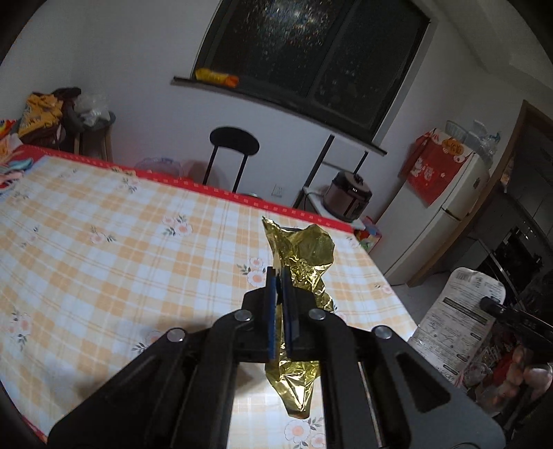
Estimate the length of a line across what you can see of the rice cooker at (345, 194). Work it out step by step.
Actual size: about 26.2 cm
Endpoints: (330, 185), (365, 207)
Size in the image = sqrt((365 - 330)^2 + (207 - 185)^2) = 41 px
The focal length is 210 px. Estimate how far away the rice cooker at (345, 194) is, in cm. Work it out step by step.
Depth = focal length * actual size / size in the image = 210 * 26.2 / 41 = 134.2 cm
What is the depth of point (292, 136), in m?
1.293
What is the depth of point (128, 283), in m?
0.262
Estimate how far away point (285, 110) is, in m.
1.162
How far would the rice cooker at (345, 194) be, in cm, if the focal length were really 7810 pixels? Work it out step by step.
Depth = focal length * actual size / size in the image = 7810 * 26.2 / 41 = 4990.8 cm
